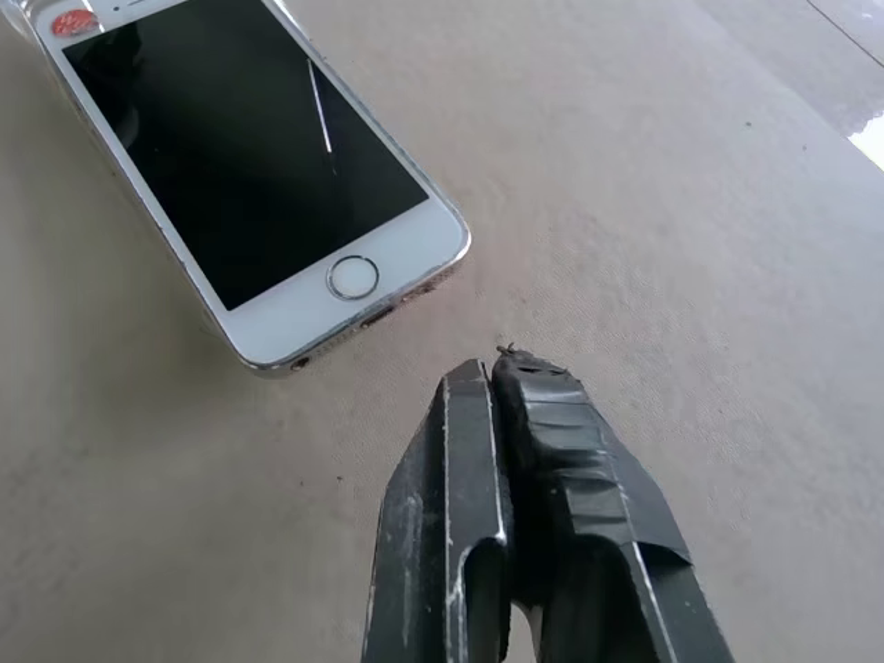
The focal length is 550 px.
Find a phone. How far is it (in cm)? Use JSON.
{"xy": [357, 242], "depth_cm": 12.0}
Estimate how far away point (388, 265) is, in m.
0.118
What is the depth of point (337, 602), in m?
0.102
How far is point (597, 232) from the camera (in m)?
0.146
